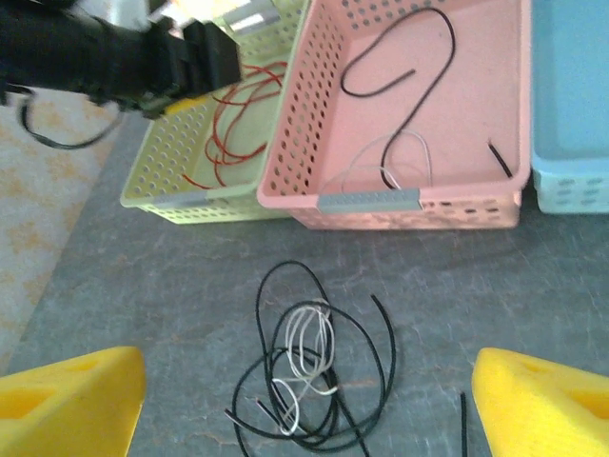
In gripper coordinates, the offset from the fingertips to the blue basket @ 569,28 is 24.1 centimeters to the right, 8.7 centimeters up and 31.8 centimeters forward.
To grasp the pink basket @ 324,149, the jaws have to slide right.
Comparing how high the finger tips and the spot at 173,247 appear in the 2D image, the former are lower.
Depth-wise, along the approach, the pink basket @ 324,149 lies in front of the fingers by 34.3 centimeters.
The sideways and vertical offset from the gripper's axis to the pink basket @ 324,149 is 1.8 centimeters to the right and 3.4 centimeters down.
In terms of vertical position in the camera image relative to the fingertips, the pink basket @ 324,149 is further up.
